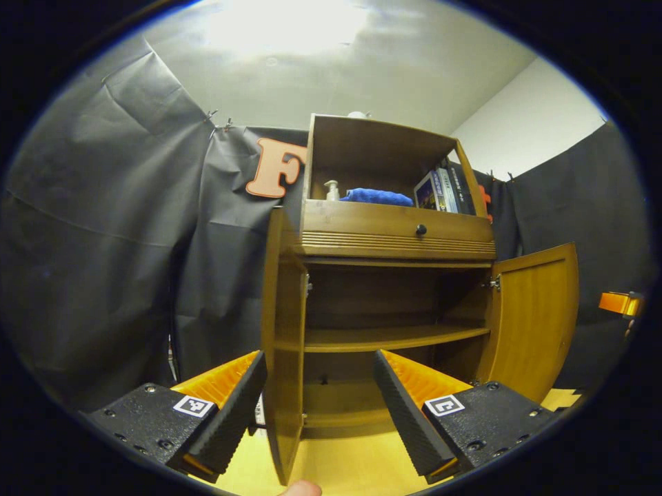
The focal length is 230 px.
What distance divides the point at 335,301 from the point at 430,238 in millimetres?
428

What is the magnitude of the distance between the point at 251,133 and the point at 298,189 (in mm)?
418

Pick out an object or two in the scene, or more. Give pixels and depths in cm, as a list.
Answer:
- blue cloth (378, 197): 53.2 cm
- small bottle (332, 189): 72.2 cm

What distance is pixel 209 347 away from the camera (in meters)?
0.567

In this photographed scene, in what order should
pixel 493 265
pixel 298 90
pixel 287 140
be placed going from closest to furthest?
pixel 493 265
pixel 287 140
pixel 298 90

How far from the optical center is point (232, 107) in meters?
1.507

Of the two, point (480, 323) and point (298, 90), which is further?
point (298, 90)

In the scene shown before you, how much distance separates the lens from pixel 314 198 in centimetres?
82.5

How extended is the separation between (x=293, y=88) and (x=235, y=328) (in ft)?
6.669

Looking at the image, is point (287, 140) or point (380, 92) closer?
point (287, 140)

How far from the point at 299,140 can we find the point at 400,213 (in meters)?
0.717

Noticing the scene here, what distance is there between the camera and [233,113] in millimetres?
1595

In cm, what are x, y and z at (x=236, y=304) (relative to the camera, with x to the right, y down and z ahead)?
(-31.7, 21.9, 67.5)

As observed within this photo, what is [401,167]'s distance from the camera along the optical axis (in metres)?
0.842

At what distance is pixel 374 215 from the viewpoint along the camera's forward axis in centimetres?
49.4

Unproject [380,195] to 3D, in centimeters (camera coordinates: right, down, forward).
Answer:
(12.7, -14.9, 53.4)

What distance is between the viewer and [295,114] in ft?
5.806

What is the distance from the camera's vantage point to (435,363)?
0.704 metres
